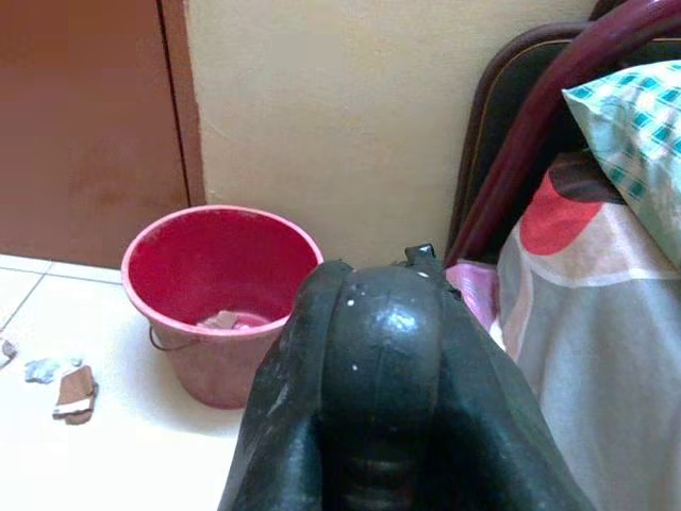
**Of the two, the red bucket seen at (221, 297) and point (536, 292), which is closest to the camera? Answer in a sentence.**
When the red bucket seen at (221, 297) and point (536, 292) are compared by distance to the camera, the closer is point (536, 292).

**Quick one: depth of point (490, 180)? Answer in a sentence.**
The camera sees point (490, 180) at a depth of 0.597 m.

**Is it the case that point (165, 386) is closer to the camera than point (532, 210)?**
No.

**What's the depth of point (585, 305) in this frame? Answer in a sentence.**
The distance between the lens and point (585, 305) is 0.409 m.

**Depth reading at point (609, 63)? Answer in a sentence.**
The camera is separated from point (609, 63) by 0.456 m.

